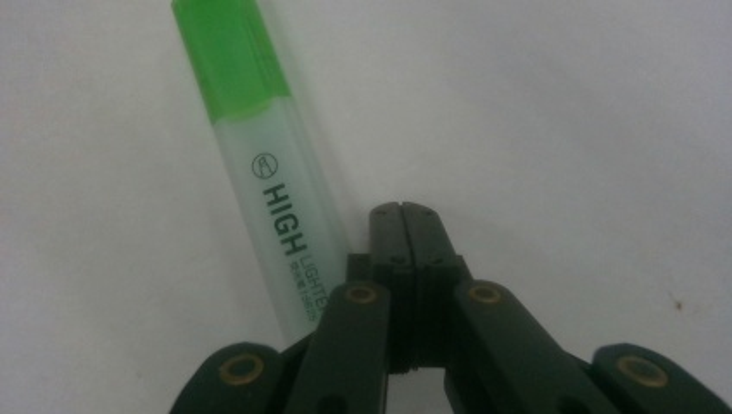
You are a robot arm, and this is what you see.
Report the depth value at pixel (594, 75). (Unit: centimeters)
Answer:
Depth: 12.7 centimeters.
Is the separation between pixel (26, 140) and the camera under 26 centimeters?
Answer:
Yes.
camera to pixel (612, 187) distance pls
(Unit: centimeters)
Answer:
Around 12.4 centimeters.
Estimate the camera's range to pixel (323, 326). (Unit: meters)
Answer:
Roughly 0.062 meters from the viewpoint.
